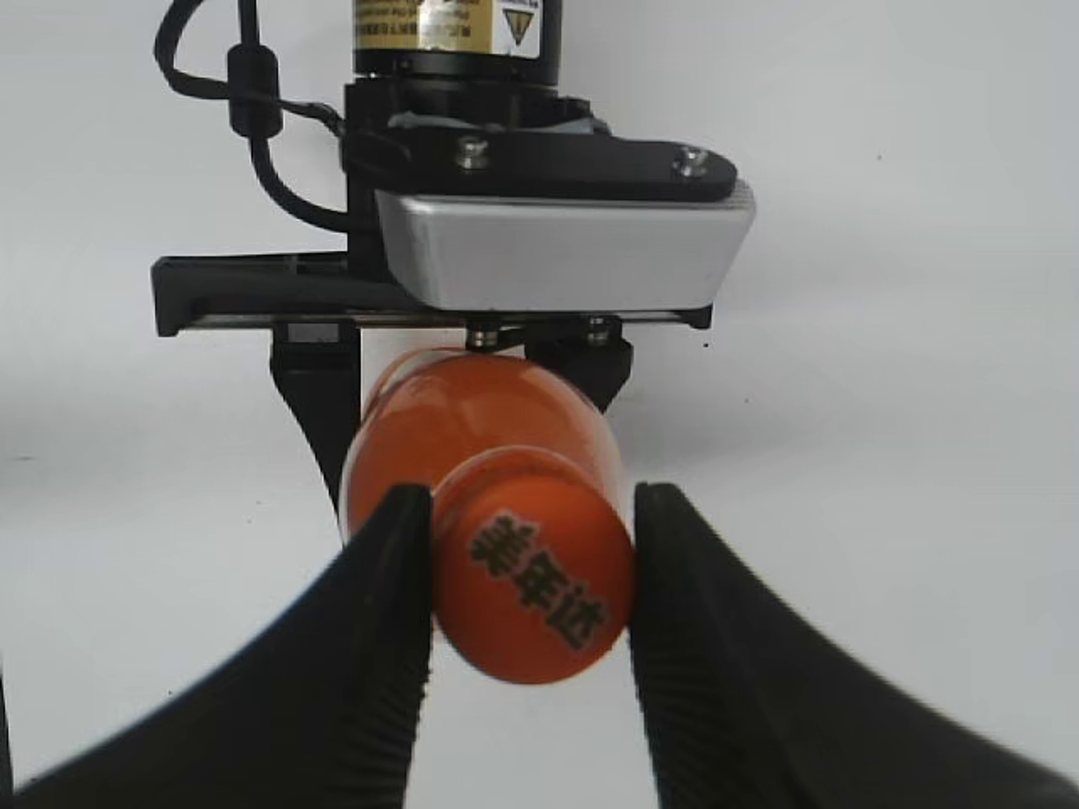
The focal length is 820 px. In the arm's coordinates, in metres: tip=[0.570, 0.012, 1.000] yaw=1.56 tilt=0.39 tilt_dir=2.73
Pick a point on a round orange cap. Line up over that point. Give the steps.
Round orange cap: at (536, 578)
Where the gripper would land: (535, 548)
Error right in the image ≈ -0.002 m
Error up in the image ≈ -0.001 m
Image right, in the arm's axes = (cos(yaw), sin(yaw)) = (cos(1.56), sin(1.56)) = (0.011, 1.000)
Image up, in the arm's axes = (-sin(yaw), cos(yaw)) = (-1.000, 0.011)
Move = error right × image right + error up × image up = -0.002 × (0.011, 1.000) + (-0.001) × (-1.000, 0.011) = (0.001, -0.002) m
Goal = tip + move = (0.570, 0.012) + (0.001, -0.002) = (0.571, 0.010) m
Distance to move = √(0.001² + (-0.002)²) = 0.002 m
Lined up already (within 0.02 m)? 0.002 < 0.02, so yes
